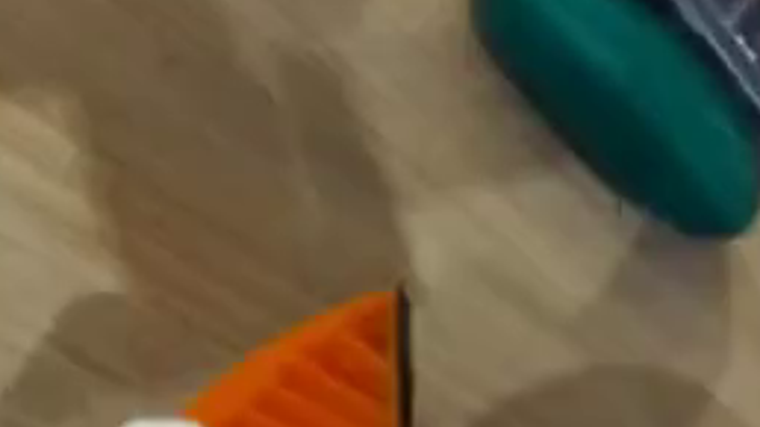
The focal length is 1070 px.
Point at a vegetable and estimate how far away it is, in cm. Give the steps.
Position in the image: (617, 89)
Endpoints: (564, 142), (676, 30)
Size in the image = √((676 - 564)² + (142 - 30)²) = 158 px
True size ≈ 3.6 cm
Depth = focal length · true size / size in the image = 1070 · 3.6 / 158 = 24.4 cm
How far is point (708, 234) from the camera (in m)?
0.271
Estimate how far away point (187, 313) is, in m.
0.232
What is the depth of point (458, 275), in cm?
26.0
